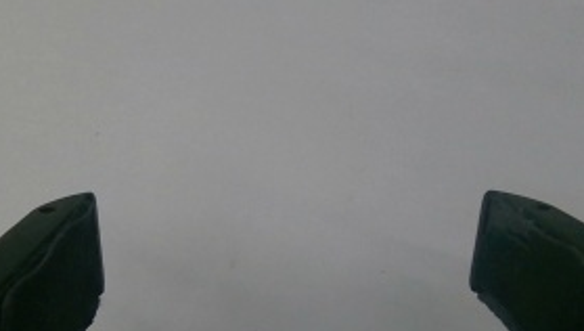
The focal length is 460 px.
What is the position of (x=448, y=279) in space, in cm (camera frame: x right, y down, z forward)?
(4.6, 3.4, 13.8)

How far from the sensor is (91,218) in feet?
0.28

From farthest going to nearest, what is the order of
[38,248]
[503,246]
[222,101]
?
[222,101]
[503,246]
[38,248]

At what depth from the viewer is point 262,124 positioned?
0.18 metres

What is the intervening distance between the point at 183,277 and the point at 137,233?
2.4 cm

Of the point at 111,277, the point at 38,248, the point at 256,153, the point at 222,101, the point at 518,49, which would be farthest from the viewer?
the point at 518,49

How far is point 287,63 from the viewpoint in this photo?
210mm

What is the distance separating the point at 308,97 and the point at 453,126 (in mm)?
58

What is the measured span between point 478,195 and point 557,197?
0.03 meters

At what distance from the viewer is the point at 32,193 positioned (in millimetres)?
155

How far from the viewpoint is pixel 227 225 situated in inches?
5.87

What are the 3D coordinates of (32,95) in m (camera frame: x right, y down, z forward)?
(-0.115, -0.031, 0.192)

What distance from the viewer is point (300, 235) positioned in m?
0.15

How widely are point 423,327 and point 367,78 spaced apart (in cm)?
11.2

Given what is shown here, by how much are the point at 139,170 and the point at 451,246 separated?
4.33 inches

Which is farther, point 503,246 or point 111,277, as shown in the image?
point 111,277

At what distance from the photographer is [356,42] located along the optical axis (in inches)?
8.73

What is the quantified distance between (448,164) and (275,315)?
0.281 feet

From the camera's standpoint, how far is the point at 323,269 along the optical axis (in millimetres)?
139

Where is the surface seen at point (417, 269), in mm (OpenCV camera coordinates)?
(38, 31, 140)

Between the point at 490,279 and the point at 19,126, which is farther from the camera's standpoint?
the point at 19,126

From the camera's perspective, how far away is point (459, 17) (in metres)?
0.24

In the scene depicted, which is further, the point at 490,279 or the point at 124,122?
the point at 124,122
